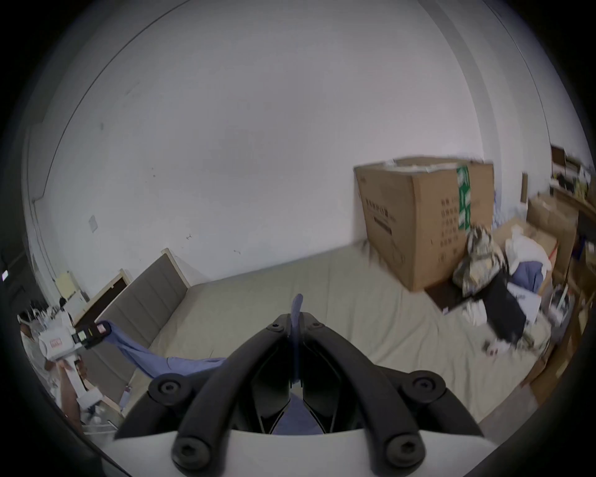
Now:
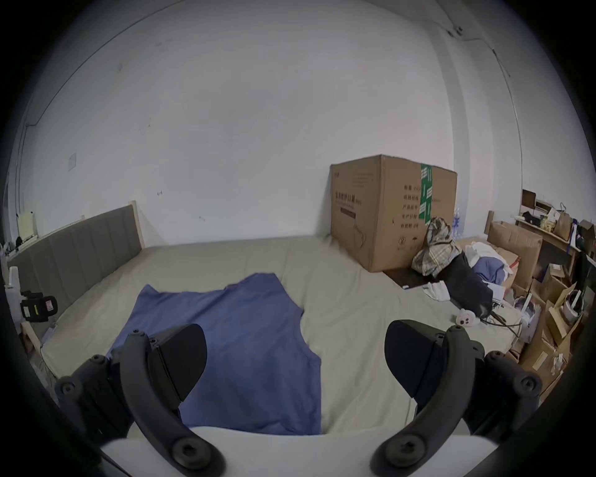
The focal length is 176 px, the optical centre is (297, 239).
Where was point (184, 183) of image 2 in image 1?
[208, 222]
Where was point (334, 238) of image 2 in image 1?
[372, 246]
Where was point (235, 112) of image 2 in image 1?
[237, 137]
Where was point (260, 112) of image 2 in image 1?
[263, 129]
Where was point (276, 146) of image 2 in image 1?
[292, 162]
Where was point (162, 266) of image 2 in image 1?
[212, 310]
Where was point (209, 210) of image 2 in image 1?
[242, 242]
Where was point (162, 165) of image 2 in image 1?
[180, 210]
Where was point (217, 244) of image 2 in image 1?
[258, 273]
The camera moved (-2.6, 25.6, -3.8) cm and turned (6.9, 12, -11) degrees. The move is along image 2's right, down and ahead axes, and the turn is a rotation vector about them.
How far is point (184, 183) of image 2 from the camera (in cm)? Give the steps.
Match in image 1: (208, 222)
Lens distortion: too large to triangulate
Estimated depth ≈ 98.6 cm
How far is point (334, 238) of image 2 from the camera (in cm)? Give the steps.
Match in image 1: (372, 246)
Lens distortion: small
With the camera's turn undone = (372, 246) rotated by (-6.9, -12, 11) degrees = (328, 276)
Shift in y = 276 - 238 = 38 px
Pixels from centre = 276 - 239 = 37 px
Depth = (focal length * move down - pixels from centre * move ahead) / shift = (176 * 25.6 - 37 * (-3.8)) / 38 = (4505.6 - (-140.6)) / 38 = 4646.2 / 38 = 122.3 cm
